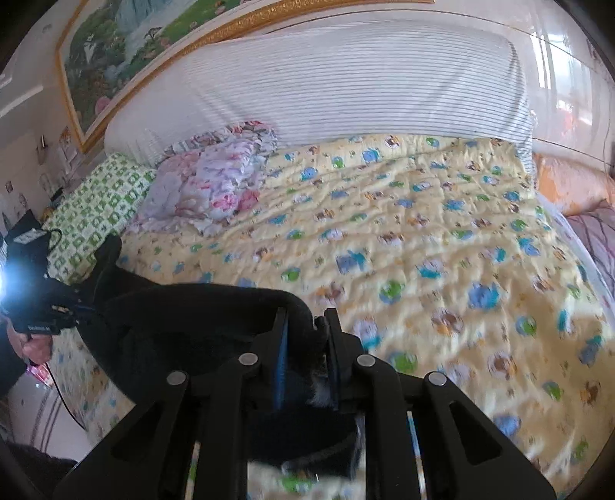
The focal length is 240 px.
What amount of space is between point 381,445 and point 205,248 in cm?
41.3

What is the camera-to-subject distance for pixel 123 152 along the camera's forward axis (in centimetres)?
65.7

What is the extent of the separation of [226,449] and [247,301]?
0.340 ft

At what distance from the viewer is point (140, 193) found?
0.61 meters

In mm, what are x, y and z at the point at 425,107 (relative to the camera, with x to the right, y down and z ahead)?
(261, -319, 393)

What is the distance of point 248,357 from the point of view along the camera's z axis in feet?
0.27

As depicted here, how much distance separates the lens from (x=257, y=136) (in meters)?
0.54

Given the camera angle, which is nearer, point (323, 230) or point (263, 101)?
point (323, 230)

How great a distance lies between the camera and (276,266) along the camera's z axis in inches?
11.63

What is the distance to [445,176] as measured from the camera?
34.9cm

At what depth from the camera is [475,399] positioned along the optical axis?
11.6cm

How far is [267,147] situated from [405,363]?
21.32 inches

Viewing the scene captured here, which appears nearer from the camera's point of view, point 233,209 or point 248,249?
point 248,249

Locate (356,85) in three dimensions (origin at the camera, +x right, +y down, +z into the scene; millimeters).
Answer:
(112, -373, 418)

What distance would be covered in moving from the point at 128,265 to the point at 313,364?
53.0cm

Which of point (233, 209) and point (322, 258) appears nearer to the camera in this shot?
point (322, 258)

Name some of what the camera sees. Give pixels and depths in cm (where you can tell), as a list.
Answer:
- green-and-white patterned pillow (100, 200)
- long white striped bolster (346, 85): 42.3 cm

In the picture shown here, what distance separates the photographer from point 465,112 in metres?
0.36
